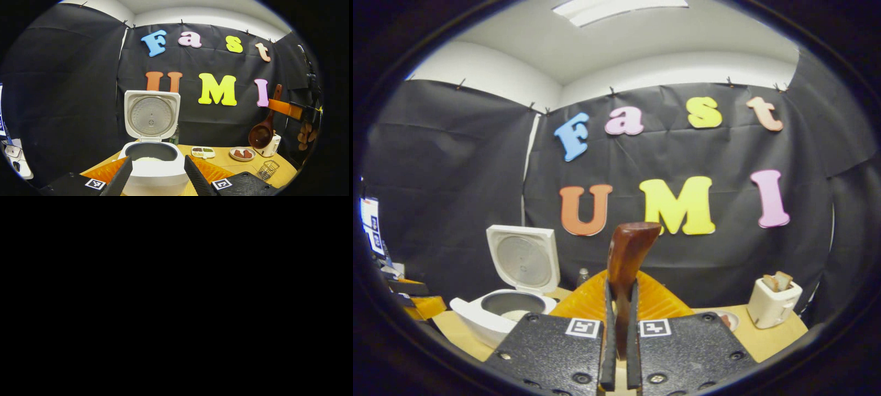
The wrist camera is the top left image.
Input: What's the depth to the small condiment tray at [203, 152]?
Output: About 64.1cm
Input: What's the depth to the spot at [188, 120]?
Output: About 88.9cm
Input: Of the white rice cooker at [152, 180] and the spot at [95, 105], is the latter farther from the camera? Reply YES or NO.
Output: YES
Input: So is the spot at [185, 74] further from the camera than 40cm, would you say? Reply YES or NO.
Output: YES
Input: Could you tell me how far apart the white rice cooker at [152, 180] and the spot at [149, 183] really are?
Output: About 1.4cm
